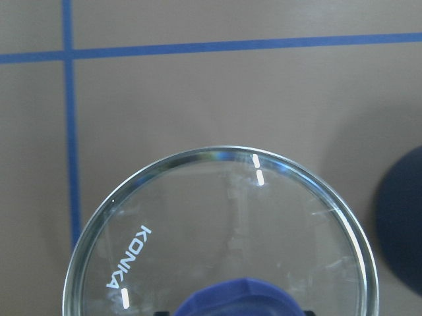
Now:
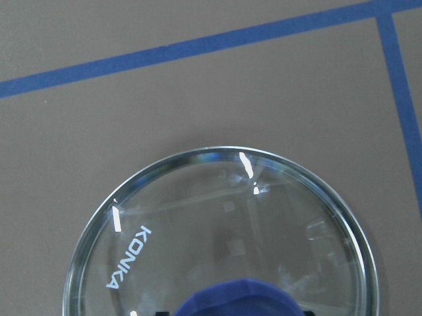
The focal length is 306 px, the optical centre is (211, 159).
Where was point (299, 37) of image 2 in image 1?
[17, 65]
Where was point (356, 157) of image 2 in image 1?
[36, 141]
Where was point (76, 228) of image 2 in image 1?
out of view
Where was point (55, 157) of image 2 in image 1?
out of view
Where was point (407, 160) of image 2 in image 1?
[67, 147]
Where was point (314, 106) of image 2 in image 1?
[18, 107]
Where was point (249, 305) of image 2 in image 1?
moved
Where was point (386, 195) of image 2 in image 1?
[50, 166]
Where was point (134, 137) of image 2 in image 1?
out of view
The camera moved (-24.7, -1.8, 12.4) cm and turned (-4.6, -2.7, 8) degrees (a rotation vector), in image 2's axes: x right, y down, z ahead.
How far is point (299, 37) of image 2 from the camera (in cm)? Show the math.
Same point in image 1: (17, 65)
Lens distortion: small
Without the rotation = (17, 65) rotated by (4.6, 2.7, -8) degrees = (20, 68)
Parallax in x = 20 - 299 = -279 px
Pixels from centre = 20 - 211 = -191 px
Depth = (focal length * move right - pixels from centre * move ahead) / parallax = (306 * (-24.7) - (-191) * 12.4) / (-279) = (-7558.2 - (-2368.4)) / (-279) = -5189.8 / (-279) = 18.6 cm
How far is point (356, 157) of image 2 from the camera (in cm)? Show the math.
Same point in image 1: (36, 141)
Lens distortion: small
Without the rotation = (36, 141) rotated by (4.6, 2.7, -8) degrees = (51, 140)
Parallax in x = 51 - 356 = -305 px
Pixels from centre = 51 - 211 = -160 px
Depth = (focal length * move right - pixels from centre * move ahead) / parallax = (306 * (-24.7) - (-160) * 12.4) / (-305) = (-7558.2 - (-1984)) / (-305) = -5574.2 / (-305) = 18.3 cm
